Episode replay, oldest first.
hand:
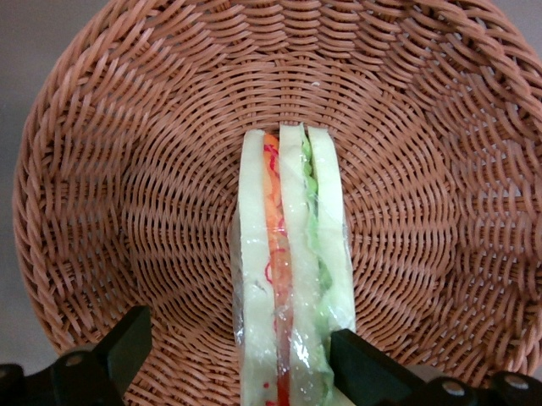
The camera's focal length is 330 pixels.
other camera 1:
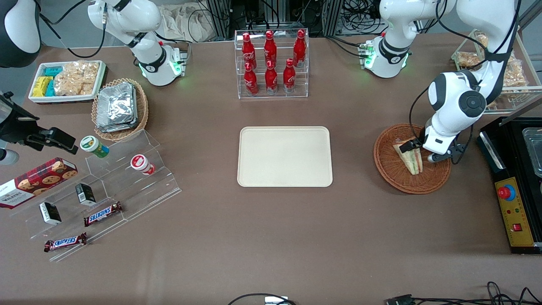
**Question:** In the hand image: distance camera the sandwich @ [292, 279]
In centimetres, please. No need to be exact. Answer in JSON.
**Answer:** {"estimate_cm": 15}

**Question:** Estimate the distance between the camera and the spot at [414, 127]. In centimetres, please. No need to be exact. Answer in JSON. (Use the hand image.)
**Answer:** {"estimate_cm": 19}

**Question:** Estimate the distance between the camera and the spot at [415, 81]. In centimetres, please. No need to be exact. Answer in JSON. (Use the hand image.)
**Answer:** {"estimate_cm": 18}

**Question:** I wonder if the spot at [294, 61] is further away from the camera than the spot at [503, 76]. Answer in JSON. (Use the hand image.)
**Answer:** {"estimate": true}

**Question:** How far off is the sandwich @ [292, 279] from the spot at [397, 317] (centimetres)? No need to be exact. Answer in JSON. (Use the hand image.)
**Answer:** {"estimate_cm": 11}

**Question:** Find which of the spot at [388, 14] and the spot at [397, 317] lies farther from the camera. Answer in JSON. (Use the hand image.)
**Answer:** {"estimate": "spot at [397, 317]"}

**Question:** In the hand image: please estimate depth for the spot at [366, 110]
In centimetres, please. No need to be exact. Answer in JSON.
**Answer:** {"estimate_cm": 19}

